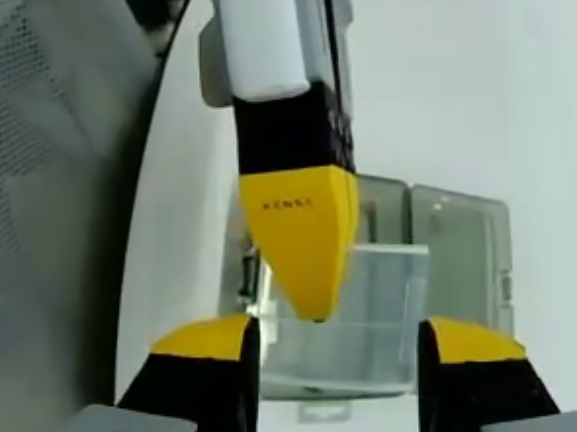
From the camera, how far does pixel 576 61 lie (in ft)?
1.63

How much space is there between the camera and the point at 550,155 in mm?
422

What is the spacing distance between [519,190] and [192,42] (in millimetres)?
359

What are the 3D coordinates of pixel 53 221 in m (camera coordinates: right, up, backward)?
(-0.148, -0.010, -0.233)

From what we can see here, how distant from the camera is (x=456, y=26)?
0.42 metres

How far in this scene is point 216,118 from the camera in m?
0.32

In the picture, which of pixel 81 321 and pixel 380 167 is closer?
pixel 81 321

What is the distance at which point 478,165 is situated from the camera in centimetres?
38.3

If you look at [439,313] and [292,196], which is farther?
[439,313]

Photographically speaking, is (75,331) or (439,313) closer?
(75,331)

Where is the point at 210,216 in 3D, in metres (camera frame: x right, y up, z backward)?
(-0.057, -0.001, -0.300)

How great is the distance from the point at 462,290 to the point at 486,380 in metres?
0.27

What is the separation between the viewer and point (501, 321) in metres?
0.32

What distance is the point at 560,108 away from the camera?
451 millimetres

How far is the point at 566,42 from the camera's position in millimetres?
501

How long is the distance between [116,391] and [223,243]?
136 millimetres

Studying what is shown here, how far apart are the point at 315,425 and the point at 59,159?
254 millimetres

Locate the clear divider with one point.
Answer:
(349, 319)
